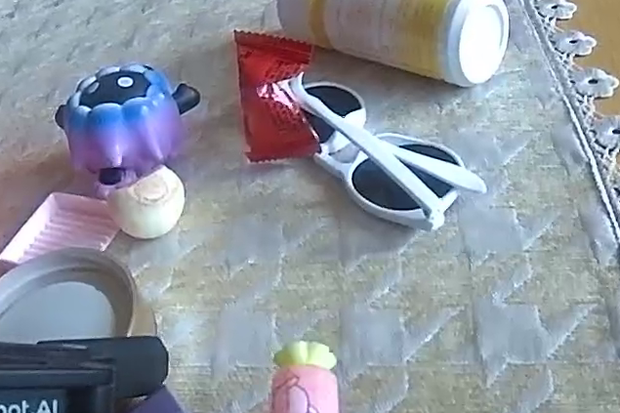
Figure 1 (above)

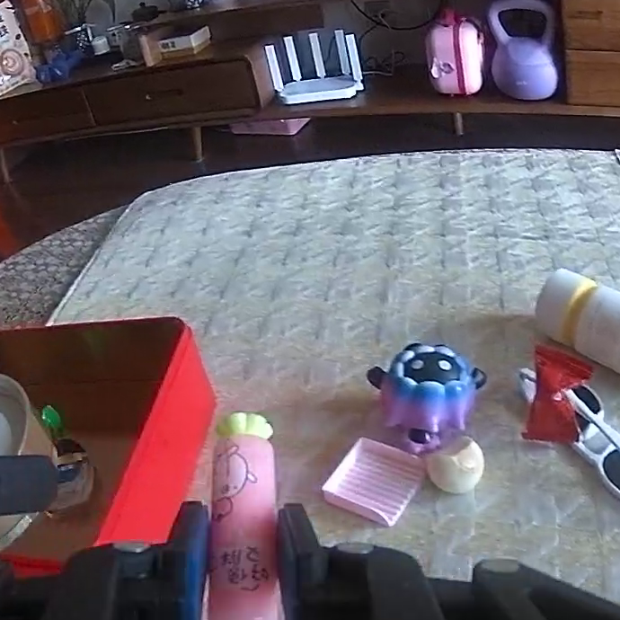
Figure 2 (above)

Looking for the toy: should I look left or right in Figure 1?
left

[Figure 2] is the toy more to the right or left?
right

